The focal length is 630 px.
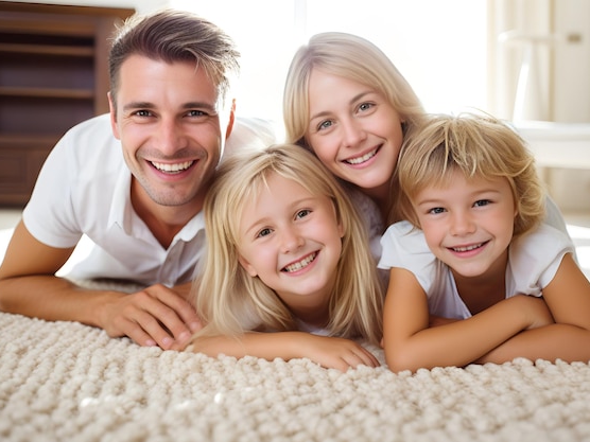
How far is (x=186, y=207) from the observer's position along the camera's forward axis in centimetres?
132

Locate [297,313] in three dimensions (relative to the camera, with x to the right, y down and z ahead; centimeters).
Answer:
(1, 18, 121)

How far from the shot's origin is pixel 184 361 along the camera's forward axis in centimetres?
99

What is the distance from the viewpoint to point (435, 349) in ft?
3.09

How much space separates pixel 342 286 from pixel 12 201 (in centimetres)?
299

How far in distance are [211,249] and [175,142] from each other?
21 cm

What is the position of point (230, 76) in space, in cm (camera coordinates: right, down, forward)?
(-13, -29, 129)

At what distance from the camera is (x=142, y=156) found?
122cm

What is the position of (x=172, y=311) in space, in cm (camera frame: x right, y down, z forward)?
(-22, 16, 113)

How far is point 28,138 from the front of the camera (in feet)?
11.8

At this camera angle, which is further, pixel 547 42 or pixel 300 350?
pixel 547 42

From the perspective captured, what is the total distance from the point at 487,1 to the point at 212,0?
165 cm

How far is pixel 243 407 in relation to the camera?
780 mm

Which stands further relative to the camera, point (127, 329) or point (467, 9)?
point (467, 9)

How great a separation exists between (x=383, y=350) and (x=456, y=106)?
2959 millimetres

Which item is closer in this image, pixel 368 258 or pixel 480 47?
pixel 368 258

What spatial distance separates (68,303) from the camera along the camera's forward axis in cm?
128

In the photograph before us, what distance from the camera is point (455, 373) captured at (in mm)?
899

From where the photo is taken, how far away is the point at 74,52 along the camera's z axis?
3.81 meters

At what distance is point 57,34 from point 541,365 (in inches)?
147

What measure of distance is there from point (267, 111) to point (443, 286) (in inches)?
109
